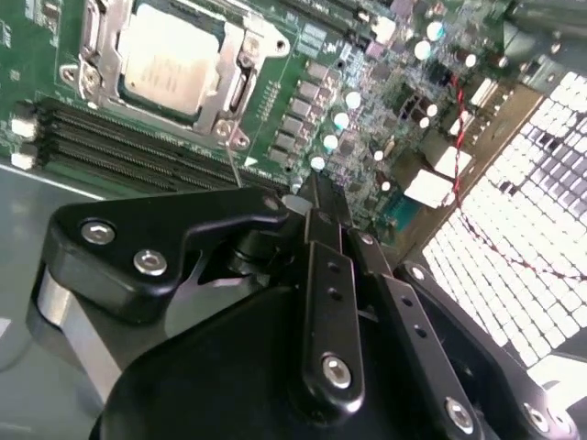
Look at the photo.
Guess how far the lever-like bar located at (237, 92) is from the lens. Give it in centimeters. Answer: 18.8cm.
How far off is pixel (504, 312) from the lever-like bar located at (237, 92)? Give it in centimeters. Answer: 16.1cm.
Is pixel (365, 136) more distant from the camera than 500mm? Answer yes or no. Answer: No.
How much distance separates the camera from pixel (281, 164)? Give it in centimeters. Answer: 21.8cm.
